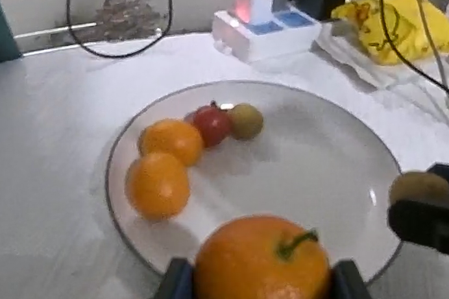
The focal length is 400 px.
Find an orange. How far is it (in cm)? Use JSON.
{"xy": [260, 272], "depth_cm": 10.5}
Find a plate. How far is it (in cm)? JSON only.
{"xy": [318, 170], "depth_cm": 26.6}
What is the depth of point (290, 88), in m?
0.286
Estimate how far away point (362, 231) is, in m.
0.230
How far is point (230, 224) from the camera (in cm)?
11.9
